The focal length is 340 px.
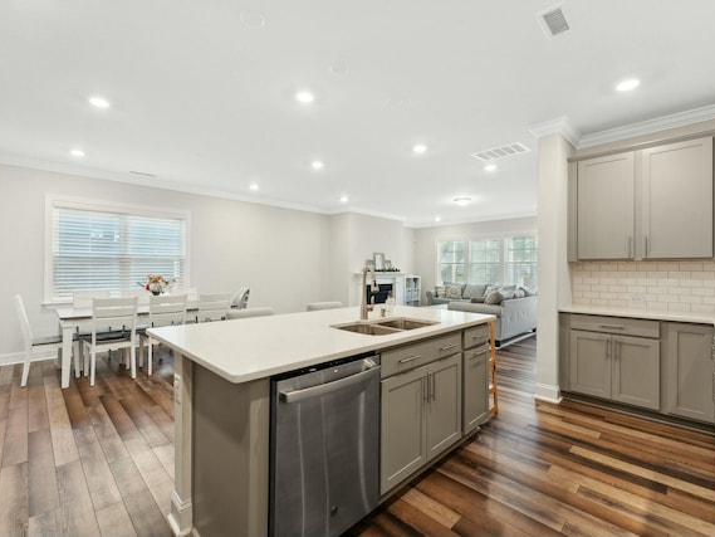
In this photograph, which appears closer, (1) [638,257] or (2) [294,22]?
(2) [294,22]

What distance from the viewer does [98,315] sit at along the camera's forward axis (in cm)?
385

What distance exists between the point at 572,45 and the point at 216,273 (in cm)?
598

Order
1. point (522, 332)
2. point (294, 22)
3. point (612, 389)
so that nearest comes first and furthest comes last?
point (294, 22), point (612, 389), point (522, 332)

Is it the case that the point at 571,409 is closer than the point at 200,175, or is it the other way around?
the point at 571,409

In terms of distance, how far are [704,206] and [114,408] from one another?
5594 mm

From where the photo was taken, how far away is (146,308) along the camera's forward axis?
4445 mm

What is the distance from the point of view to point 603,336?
10.7 ft

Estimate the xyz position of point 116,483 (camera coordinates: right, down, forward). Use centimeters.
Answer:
(-150, 133, 209)

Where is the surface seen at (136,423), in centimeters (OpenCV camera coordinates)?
(-190, 132, 289)

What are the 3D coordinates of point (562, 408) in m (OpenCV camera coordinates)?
(1.95, 1.33, 3.31)

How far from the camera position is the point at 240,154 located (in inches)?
173

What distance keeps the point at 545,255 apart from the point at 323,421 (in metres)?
2.94

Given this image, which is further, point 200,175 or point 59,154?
point 200,175

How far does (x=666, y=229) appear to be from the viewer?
10.5ft

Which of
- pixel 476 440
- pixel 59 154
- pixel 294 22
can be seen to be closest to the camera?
pixel 294 22

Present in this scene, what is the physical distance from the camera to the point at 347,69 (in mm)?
2538

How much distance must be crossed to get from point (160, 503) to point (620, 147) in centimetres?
476

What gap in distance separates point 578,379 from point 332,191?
16.0 feet

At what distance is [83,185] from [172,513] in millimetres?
5111

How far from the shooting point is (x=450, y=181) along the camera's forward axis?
5839 millimetres

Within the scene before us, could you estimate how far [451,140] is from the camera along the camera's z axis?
3945 millimetres

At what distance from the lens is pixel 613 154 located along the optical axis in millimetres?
3428
